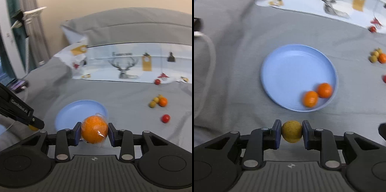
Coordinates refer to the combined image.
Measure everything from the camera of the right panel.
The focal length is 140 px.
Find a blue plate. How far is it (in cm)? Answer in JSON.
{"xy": [278, 69], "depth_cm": 36.3}
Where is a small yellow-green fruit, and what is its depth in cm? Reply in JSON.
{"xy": [292, 131], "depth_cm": 13.4}
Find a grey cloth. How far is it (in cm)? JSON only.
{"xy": [352, 69], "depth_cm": 40.5}
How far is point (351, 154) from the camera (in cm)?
7.0
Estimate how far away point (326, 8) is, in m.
0.524
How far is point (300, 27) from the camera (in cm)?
45.5
